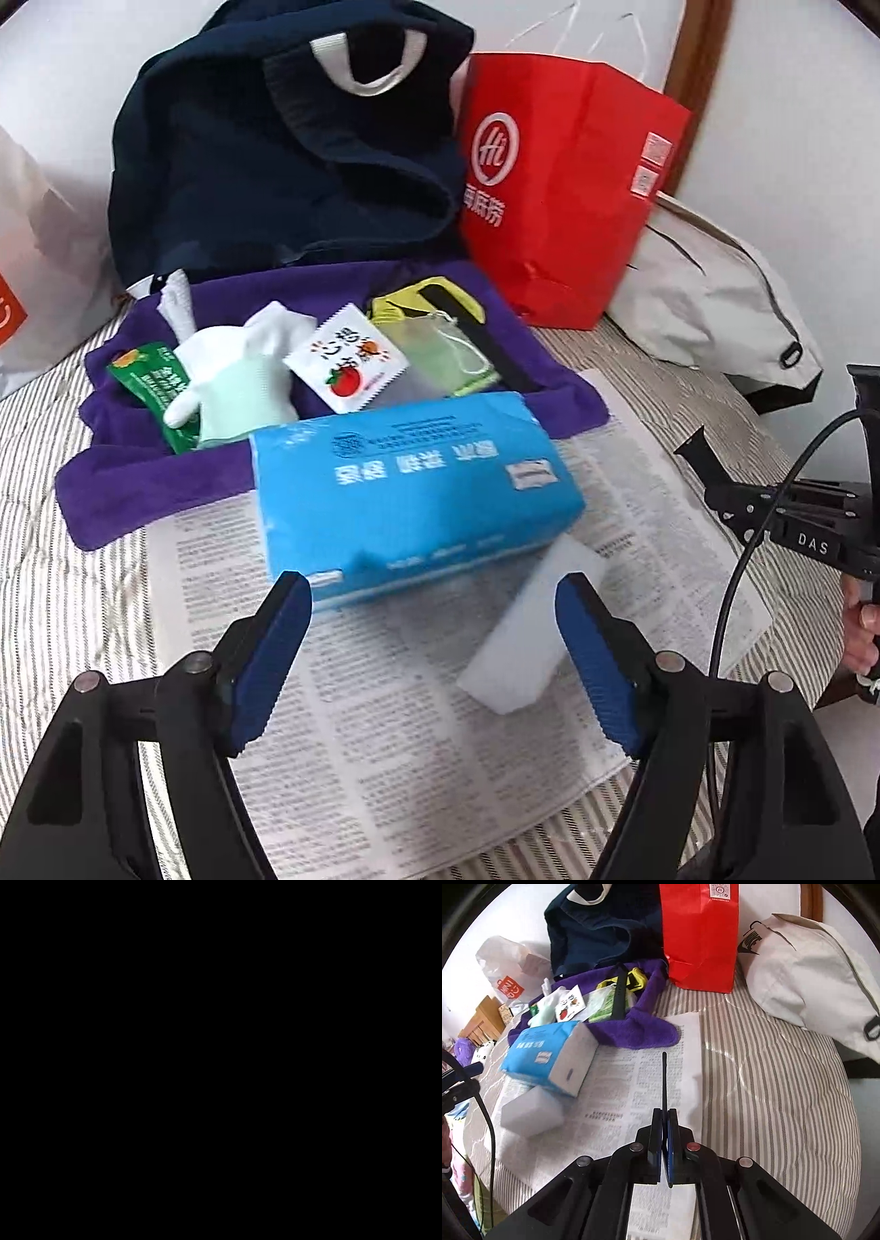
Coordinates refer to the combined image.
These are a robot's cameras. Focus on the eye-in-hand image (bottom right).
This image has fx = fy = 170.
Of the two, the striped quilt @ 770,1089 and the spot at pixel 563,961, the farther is the spot at pixel 563,961.
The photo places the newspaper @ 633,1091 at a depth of 7.2 inches.
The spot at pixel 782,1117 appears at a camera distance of 5.5 inches.
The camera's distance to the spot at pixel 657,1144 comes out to 3.2 inches.
